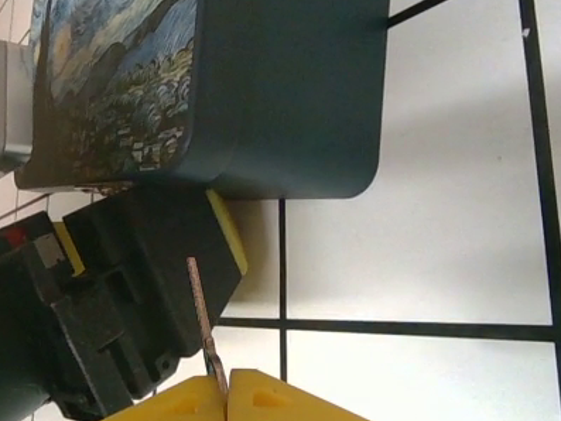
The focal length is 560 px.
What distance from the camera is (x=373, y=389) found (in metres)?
0.179

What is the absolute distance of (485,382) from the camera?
15.3 cm

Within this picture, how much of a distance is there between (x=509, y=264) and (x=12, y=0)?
697 millimetres

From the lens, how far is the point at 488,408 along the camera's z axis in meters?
0.151

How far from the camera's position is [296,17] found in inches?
6.19

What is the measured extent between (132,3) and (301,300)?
0.388 ft

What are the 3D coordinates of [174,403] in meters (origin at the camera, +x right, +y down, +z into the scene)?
(-0.015, 0.027, 0.078)

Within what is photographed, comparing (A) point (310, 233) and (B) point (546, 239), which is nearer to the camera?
(B) point (546, 239)

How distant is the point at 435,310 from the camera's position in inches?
6.53

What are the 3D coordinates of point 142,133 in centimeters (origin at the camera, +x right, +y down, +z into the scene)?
(-4.0, -2.2, 15.6)

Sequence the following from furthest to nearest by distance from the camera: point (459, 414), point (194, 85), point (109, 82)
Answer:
point (109, 82) → point (459, 414) → point (194, 85)

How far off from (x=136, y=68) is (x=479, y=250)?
0.111m

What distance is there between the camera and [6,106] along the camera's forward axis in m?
0.176

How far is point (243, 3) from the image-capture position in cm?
14.4

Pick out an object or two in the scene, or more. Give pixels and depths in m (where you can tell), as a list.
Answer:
- key (204, 314)
- blue swirl-painted box (226, 10): 0.141 m

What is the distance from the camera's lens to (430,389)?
16.5cm

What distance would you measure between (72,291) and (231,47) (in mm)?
84

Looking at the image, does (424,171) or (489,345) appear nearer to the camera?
(489,345)
